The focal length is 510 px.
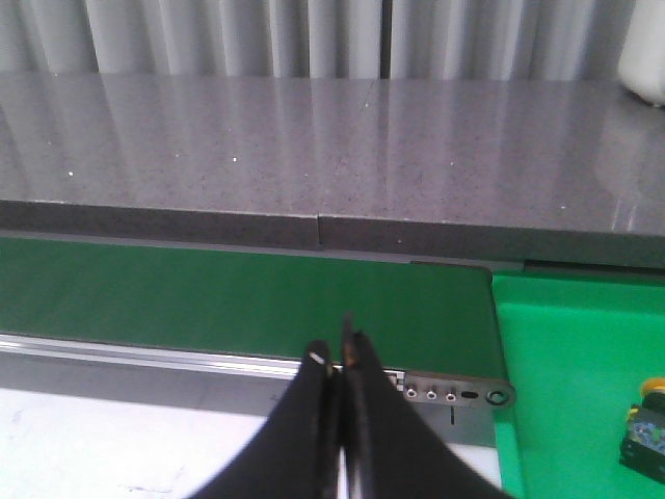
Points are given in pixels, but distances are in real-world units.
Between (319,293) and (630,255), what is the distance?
317 millimetres

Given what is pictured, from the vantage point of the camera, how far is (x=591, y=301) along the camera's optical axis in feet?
1.80

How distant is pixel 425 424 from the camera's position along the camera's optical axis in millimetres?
77

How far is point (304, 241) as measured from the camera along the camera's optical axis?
22.77 inches

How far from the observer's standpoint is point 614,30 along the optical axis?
994 mm

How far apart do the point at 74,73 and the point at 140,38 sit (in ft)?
0.62

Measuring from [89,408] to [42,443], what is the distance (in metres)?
0.04

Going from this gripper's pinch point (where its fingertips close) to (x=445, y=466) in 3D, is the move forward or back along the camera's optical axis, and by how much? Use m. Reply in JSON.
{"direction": "back", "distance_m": 0.049}

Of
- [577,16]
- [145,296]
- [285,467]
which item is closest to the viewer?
[285,467]

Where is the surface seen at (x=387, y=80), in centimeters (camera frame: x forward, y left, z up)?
(109.3, -12.3, 33.4)

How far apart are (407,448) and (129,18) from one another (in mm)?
1267

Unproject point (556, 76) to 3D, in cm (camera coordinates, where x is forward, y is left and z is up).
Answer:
(105.4, -46.4, 32.9)

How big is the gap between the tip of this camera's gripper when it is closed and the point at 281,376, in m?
0.31

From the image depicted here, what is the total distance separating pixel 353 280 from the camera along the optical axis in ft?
1.62

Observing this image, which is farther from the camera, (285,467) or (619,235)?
(619,235)

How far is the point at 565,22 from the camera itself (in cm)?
100.3

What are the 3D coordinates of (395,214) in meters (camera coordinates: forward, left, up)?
(0.559, -0.072, 0.025)

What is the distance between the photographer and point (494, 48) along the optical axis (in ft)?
3.43

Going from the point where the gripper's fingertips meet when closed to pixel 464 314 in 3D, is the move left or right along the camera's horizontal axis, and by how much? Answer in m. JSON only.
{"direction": "right", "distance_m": 0.115}

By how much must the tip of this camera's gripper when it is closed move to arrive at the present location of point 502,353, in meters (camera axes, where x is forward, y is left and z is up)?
(0.293, -0.135, -0.061)

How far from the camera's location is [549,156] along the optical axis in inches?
27.37

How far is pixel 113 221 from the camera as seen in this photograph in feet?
1.99

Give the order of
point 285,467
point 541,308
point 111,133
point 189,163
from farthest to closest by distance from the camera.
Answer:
point 111,133 > point 189,163 > point 541,308 > point 285,467

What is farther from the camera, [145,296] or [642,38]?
[642,38]

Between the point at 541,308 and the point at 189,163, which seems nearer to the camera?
the point at 541,308

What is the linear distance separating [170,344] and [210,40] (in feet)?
2.95

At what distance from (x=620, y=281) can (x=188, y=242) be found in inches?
18.83
